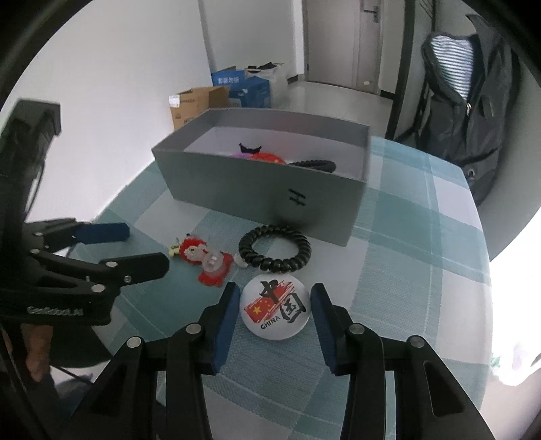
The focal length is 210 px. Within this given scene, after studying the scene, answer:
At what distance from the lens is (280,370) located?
0.105m

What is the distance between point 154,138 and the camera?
2.799 feet

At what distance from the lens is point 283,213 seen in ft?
0.502

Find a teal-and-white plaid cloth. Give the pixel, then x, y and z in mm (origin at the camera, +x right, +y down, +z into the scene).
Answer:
(406, 271), at (101, 28, 138)

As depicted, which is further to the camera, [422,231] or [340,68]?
[340,68]

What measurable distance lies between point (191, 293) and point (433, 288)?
18.5cm

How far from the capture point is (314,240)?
0.526 feet

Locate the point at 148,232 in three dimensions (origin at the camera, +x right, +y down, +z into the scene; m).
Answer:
(-0.125, -0.003, 0.176)

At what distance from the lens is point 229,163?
0.134 m

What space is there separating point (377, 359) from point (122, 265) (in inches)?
5.27

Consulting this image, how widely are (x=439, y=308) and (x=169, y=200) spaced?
269 mm

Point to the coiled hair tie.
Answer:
(274,249)

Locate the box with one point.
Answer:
(257, 190)

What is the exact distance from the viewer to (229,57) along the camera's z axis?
101.7 cm

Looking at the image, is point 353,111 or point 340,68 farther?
point 340,68

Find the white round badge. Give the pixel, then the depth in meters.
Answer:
[276, 310], 0.113 meters

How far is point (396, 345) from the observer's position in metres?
0.065

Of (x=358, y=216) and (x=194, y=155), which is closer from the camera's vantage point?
(x=194, y=155)

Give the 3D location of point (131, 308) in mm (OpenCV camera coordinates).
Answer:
(-116, 59, 129)

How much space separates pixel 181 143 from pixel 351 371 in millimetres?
229

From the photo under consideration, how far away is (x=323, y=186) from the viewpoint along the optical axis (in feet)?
0.393
